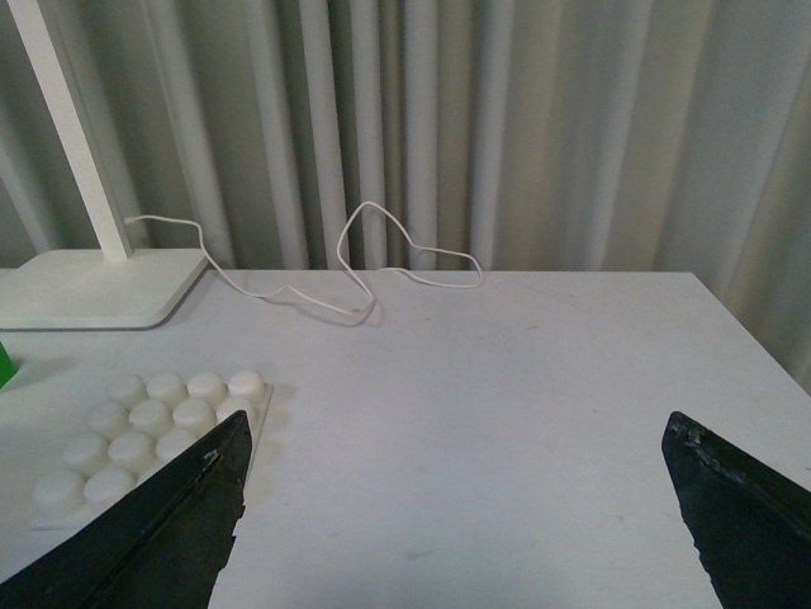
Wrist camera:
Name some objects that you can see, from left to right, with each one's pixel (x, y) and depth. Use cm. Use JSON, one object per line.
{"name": "green object", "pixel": [8, 369], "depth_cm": 43.8}
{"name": "white desk lamp", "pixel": [114, 286], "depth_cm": 54.9}
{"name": "white egg tray", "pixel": [141, 425], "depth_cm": 35.8}

